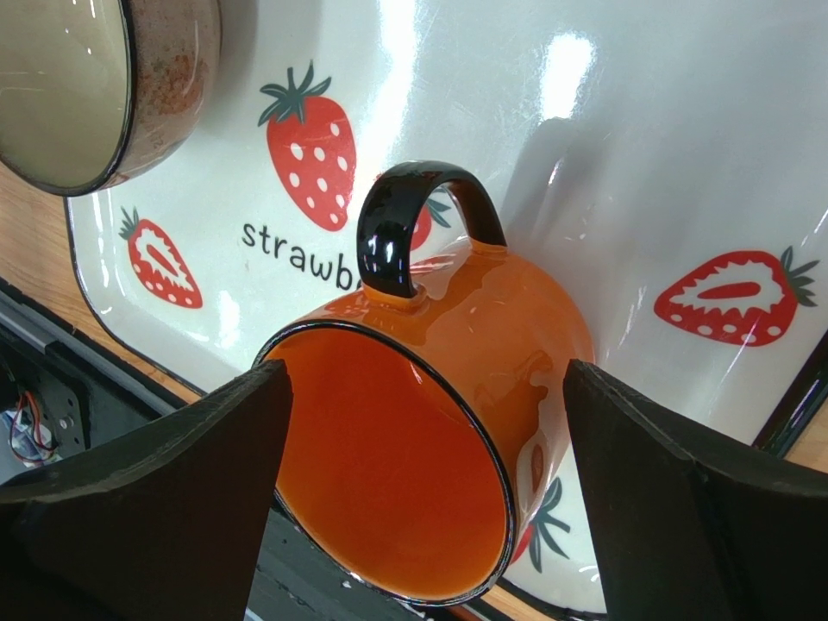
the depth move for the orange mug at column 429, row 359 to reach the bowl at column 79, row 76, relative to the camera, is farther
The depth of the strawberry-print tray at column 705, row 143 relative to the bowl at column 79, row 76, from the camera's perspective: closer.
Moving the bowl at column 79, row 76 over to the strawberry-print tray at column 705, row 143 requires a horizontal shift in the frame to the right.
